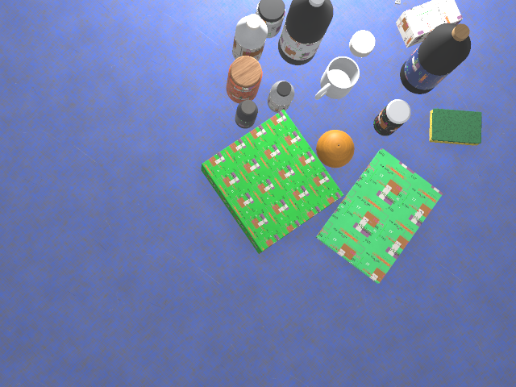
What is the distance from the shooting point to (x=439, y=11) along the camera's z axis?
1.877 m

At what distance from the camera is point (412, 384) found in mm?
1837

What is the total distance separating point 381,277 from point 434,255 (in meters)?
0.135

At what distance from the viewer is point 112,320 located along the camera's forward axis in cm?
180.6

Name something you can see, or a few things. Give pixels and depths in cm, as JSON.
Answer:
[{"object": "jar", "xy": [272, 15], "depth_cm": 180.1}]

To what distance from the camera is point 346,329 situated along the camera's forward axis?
1.842 metres

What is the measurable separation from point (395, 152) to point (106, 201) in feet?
2.131

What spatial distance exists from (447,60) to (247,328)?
2.297ft

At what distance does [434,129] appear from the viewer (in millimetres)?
1892

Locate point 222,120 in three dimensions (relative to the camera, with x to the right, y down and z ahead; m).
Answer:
(-0.078, -0.162, 1.884)

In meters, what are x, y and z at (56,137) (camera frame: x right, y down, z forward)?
(-0.441, -0.122, 1.849)

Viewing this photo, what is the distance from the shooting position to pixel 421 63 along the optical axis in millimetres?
1769

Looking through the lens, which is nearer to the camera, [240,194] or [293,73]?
[240,194]

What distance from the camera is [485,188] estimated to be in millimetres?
1910

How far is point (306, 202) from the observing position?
1787 millimetres

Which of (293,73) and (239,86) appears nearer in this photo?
(239,86)

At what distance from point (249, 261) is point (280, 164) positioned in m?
0.227
